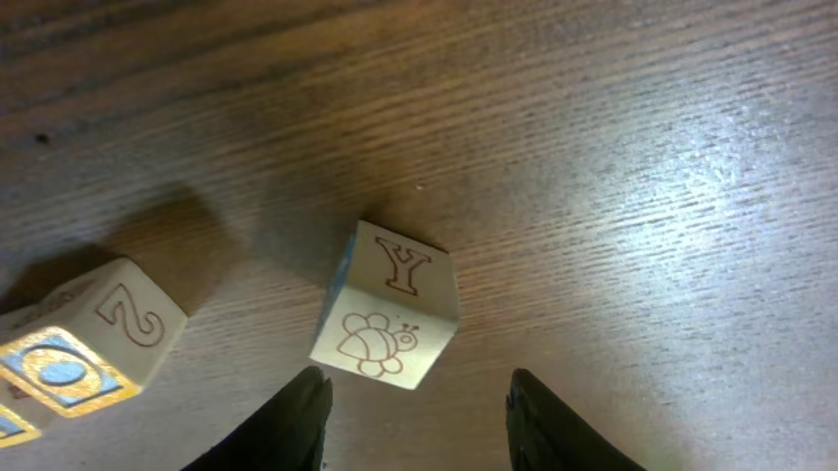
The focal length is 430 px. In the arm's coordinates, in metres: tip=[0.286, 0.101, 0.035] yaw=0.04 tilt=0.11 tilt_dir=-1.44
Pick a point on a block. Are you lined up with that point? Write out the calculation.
Block: pixel (386, 308)
Spot straight below the gripper: (414, 339)
Offset right in the image: about -0.007 m
Offset up in the image: about 0.010 m
Image right, in the arm's axes = (cos(yaw), sin(yaw)) = (cos(0.04), sin(0.04)) = (0.999, 0.040)
Image up, in the arm's axes = (-sin(yaw), cos(yaw)) = (-0.040, 0.999)
Move = offset right * image right + offset up * image up = -0.007 * (0.999, 0.040) + 0.010 * (-0.040, 0.999) = (-0.007, 0.010) m
Goal = tip + move = (0.286, 0.101) + (-0.007, 0.010) = (0.279, 0.111) m
Length of the move = sqrt((-0.007)^2 + 0.010^2) = 0.012 m
Lined up (within 0.02 m)? 0.012 < 0.02, so yes
